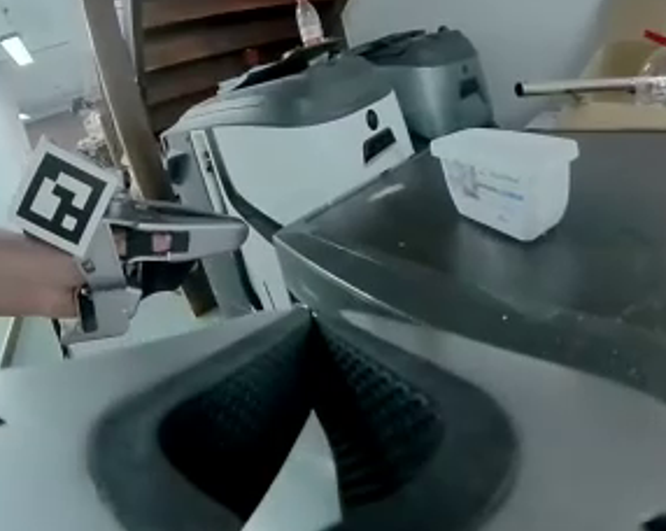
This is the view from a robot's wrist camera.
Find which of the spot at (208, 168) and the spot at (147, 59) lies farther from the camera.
spot at (147, 59)
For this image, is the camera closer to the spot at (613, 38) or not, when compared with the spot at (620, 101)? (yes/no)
no
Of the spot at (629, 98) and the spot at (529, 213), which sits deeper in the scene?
spot at (629, 98)
